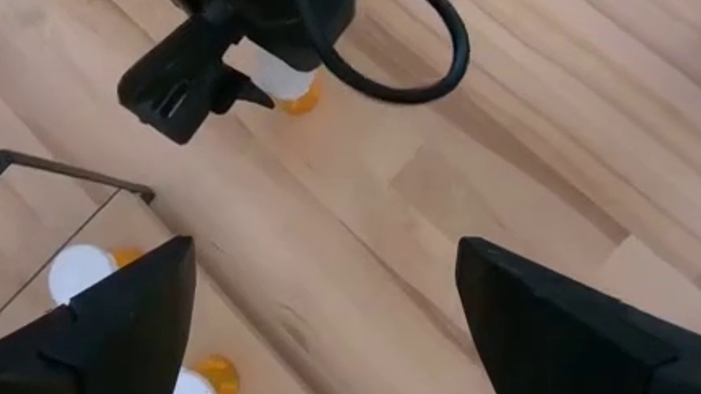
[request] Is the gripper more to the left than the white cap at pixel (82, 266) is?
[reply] Nope.
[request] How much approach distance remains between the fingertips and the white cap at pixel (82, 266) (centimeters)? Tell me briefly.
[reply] Close to 19.5 cm.
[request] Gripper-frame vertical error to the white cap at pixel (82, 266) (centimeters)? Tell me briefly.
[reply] 12.1 cm down relative to the gripper axis.
